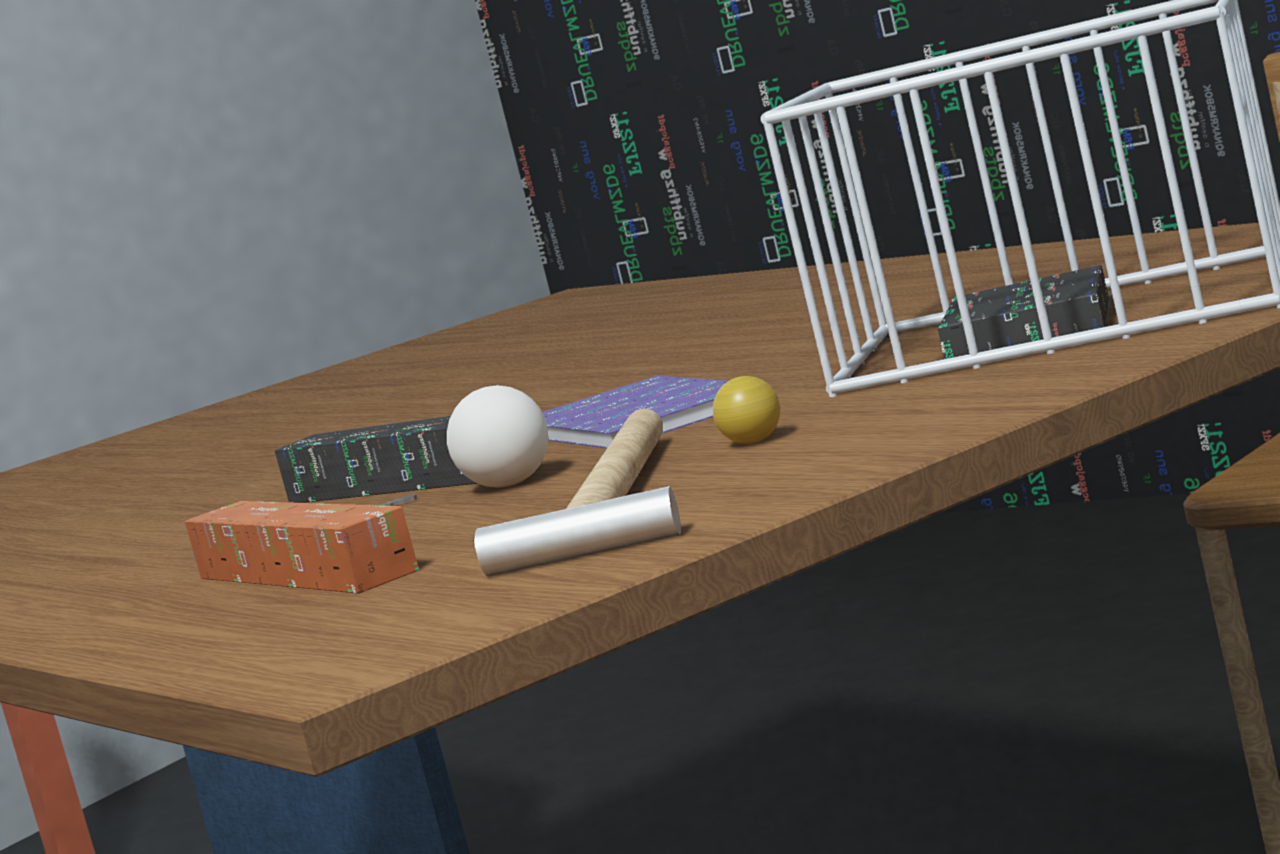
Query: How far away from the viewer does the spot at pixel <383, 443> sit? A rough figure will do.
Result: 6 feet.
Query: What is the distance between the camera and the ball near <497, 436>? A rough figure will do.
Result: 5 feet.
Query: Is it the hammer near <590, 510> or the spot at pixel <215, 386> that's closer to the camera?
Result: The hammer near <590, 510>.
